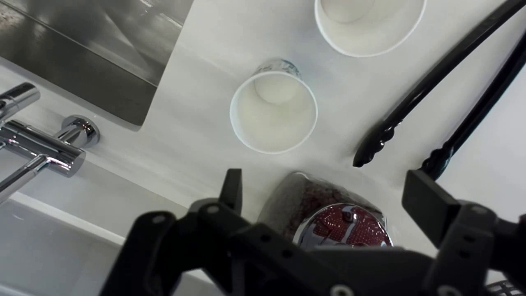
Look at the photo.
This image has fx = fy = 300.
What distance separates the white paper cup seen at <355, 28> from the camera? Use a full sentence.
The distance between the camera and the white paper cup seen at <355, 28> comes out to 32.8 cm.
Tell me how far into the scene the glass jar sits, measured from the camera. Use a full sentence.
Relative to the camera, the glass jar sits at a depth of 40.0 cm.
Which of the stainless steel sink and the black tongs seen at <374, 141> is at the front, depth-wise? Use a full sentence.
Weighing the stainless steel sink against the black tongs seen at <374, 141> for camera distance, the nearer is the black tongs.
